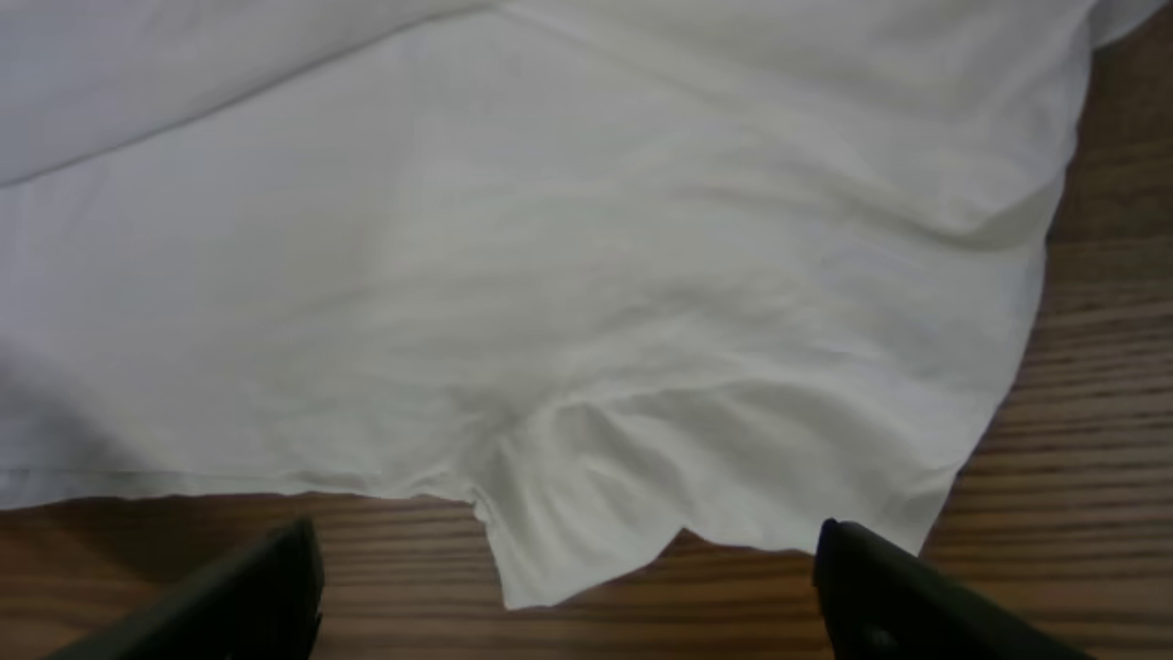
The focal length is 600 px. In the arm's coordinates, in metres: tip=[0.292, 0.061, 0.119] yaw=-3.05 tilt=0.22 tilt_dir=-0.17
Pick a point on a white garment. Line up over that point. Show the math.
White garment: at (583, 272)
Where the gripper would land: (659, 296)
Error right in the picture ≈ -0.028 m
Error up in the picture ≈ 0.007 m
Picture right, in the arm's axes = (cos(yaw), sin(yaw)) = (cos(-3.05), sin(-3.05)) = (-0.996, -0.091)
Picture up, in the arm's axes = (-sin(yaw), cos(yaw)) = (0.091, -0.996)
Move = error right × picture right + error up × picture up = -0.028 × (-0.996, -0.091) + 0.007 × (0.091, -0.996) = (0.029, -0.004) m
New position = tip + move = (0.292, 0.061) + (0.029, -0.004) = (0.321, 0.057) m
Distance to move = √(0.029² + (-0.004)²) = 0.029 m
Lined up before moving (within 0.02 m)? 0.029 ≥ 0.02, so no
